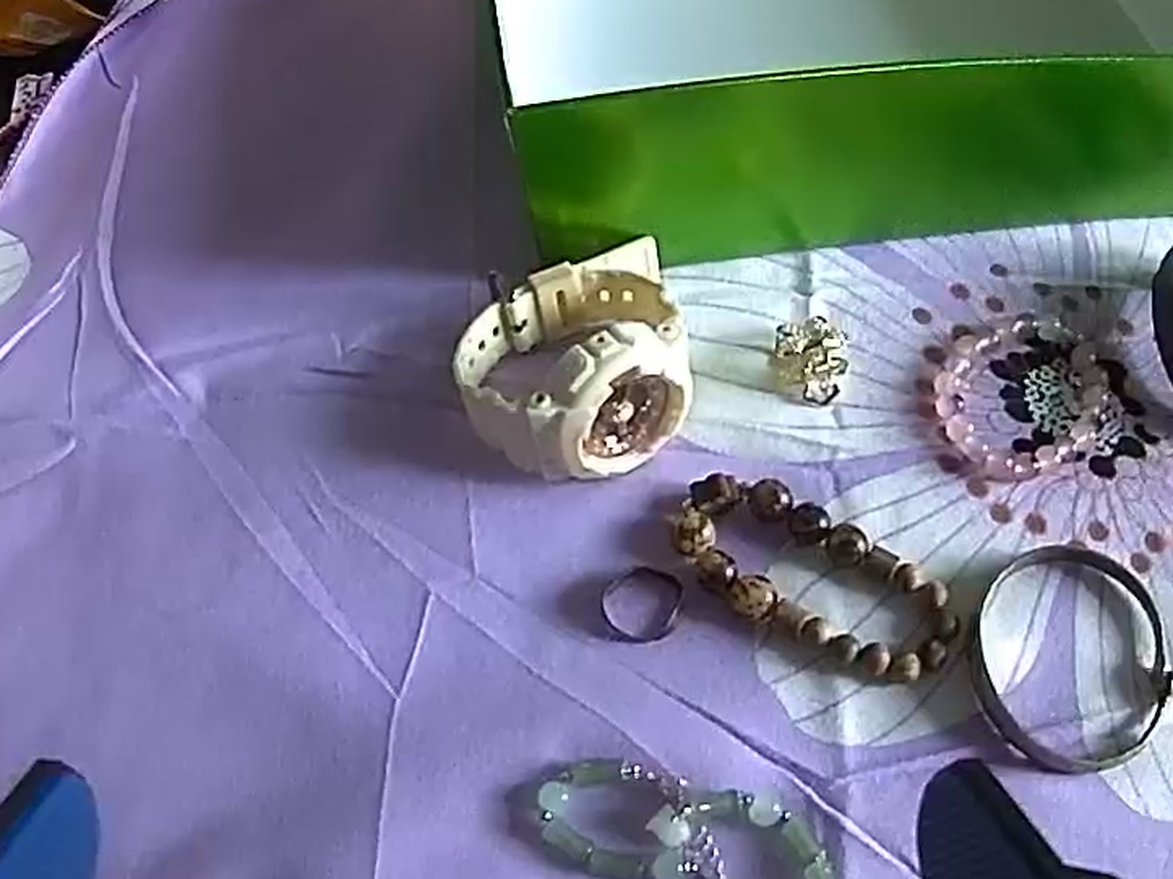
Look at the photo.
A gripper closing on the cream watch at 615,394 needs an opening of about 0.059m.
